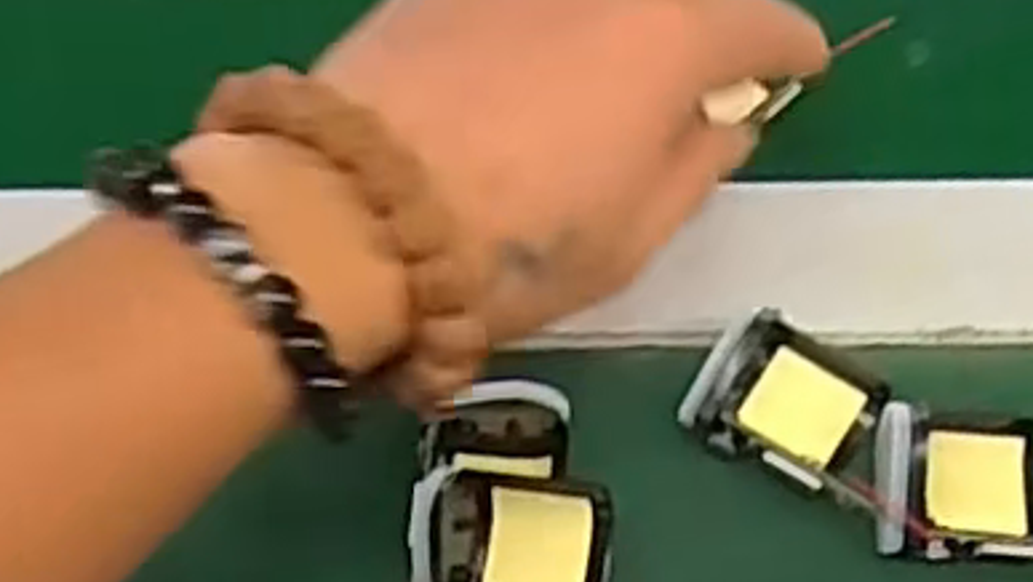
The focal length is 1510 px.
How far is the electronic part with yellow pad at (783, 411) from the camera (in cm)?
37.0
